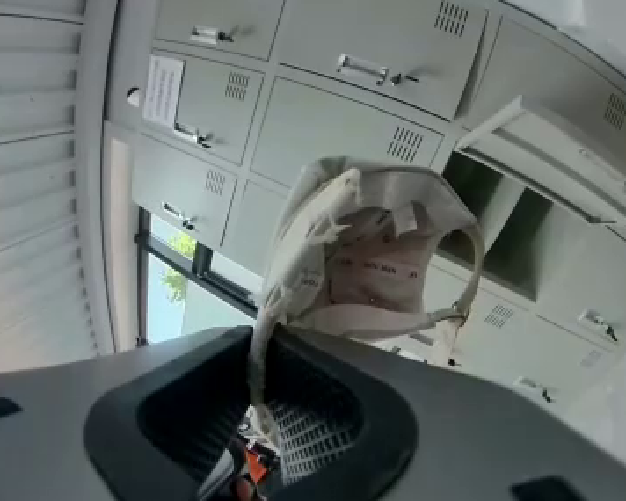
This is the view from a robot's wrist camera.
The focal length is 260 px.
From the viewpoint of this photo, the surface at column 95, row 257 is 177 centimeters away.
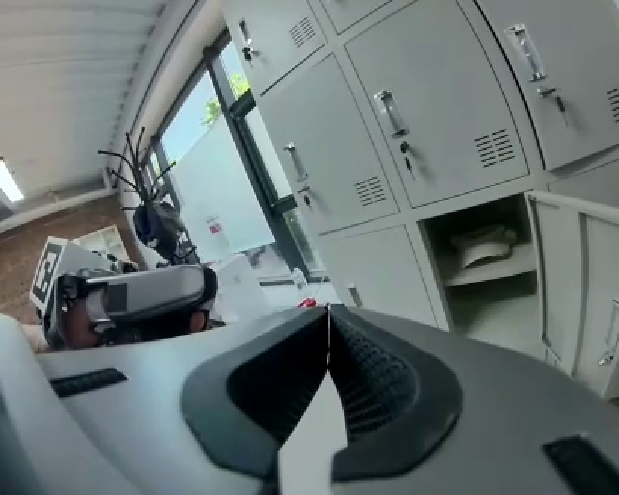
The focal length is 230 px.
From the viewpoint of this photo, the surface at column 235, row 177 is 192 centimeters away.
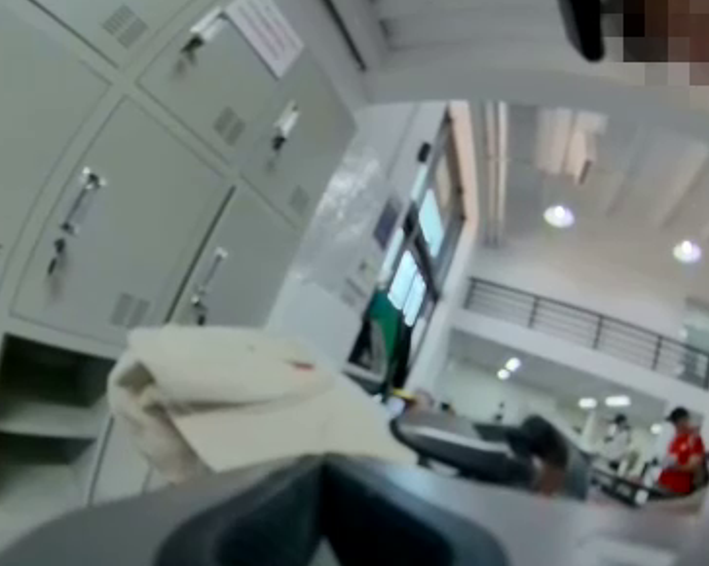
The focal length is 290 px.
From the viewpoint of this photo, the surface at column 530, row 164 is 456 centimeters away.
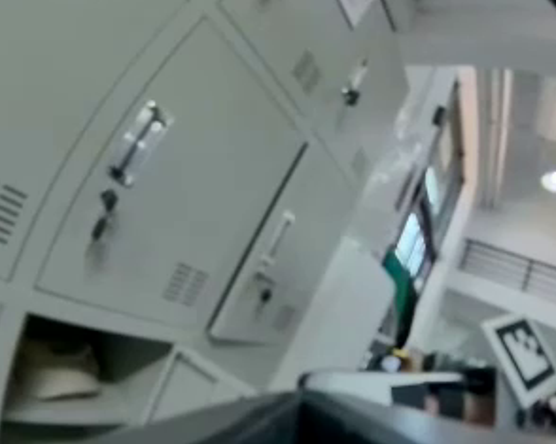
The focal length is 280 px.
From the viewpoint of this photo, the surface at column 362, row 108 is 68 centimeters away.
